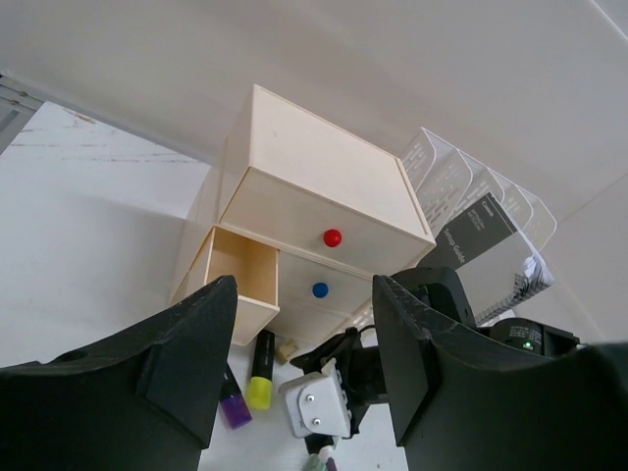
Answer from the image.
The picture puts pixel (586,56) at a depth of 0.661 m.
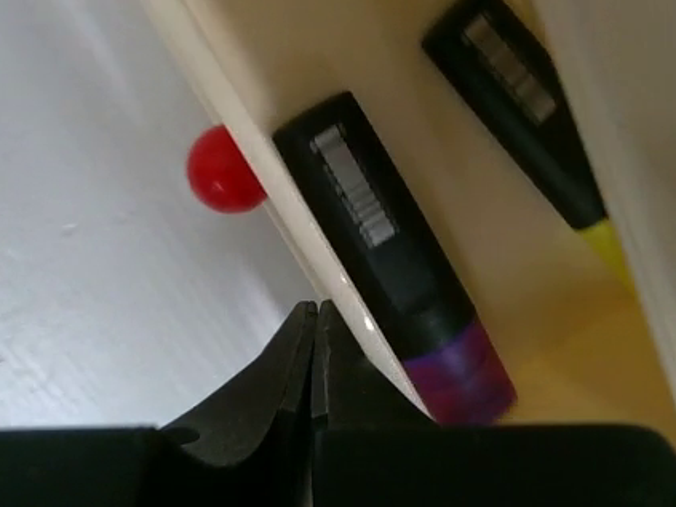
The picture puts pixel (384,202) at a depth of 0.149 m.
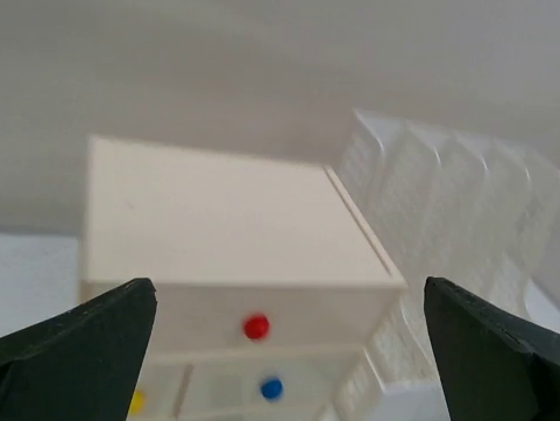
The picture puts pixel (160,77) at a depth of 0.561 m.
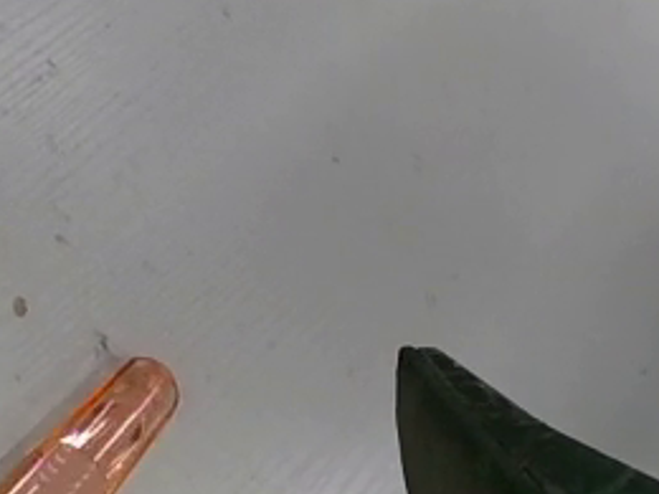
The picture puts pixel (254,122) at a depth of 0.336 m.
